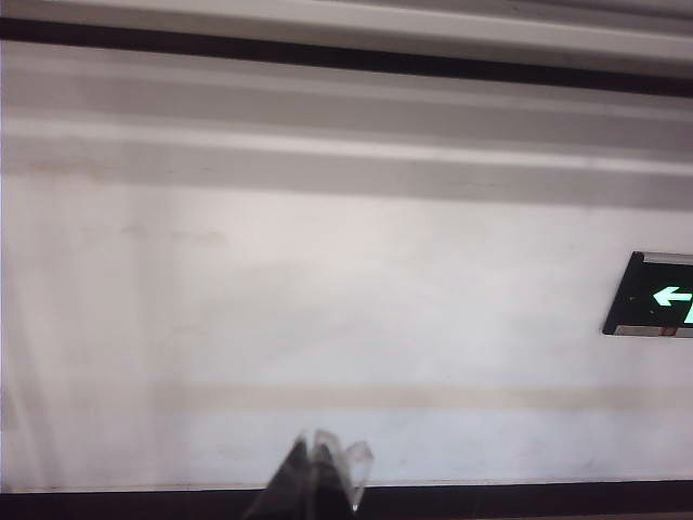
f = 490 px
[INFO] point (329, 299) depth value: 61.4 cm
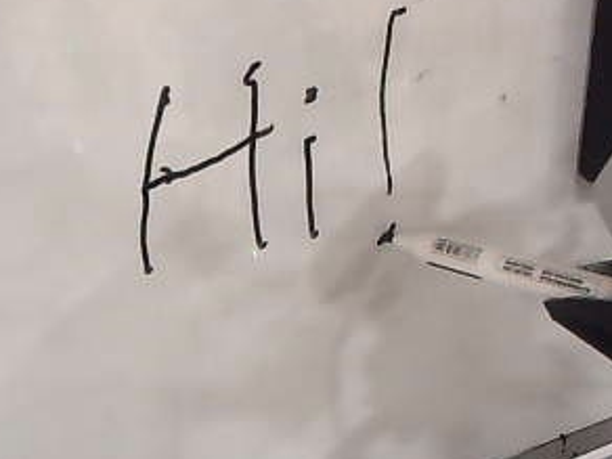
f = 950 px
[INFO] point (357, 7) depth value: 39.2 cm
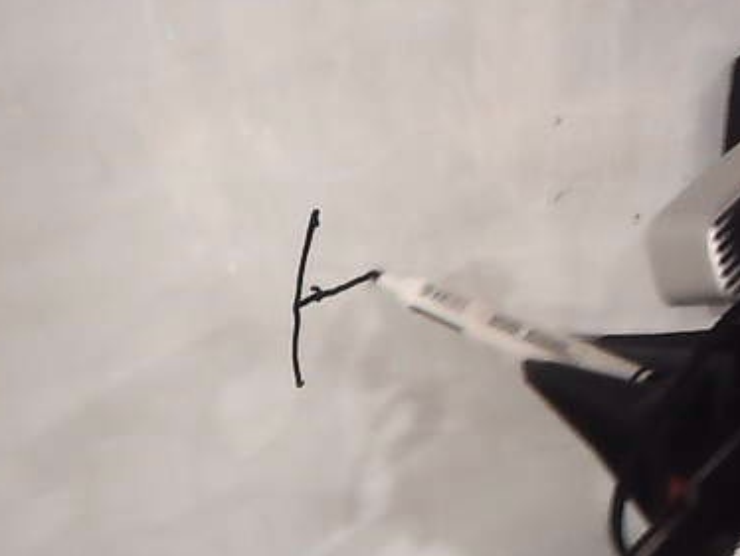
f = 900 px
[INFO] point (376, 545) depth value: 43.4 cm
